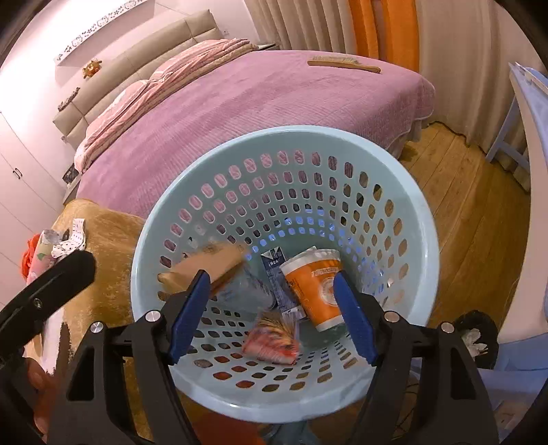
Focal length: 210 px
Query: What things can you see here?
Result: Basket, orange container, packets, bed, gripper fingers
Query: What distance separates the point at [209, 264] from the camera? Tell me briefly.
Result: Somewhere near 201mm.
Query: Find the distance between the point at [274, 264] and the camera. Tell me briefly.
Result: Approximately 346mm.
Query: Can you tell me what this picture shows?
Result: A black gripper is held over a pale, hole-covered basket with a few items inside, in a room with a bed and a wooden floor.
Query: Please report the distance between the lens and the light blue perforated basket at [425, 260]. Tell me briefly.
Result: Roughly 108mm from the viewpoint.
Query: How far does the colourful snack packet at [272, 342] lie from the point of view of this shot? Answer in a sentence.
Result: I'd estimate 208mm.
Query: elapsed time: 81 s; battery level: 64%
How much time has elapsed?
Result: 81 s
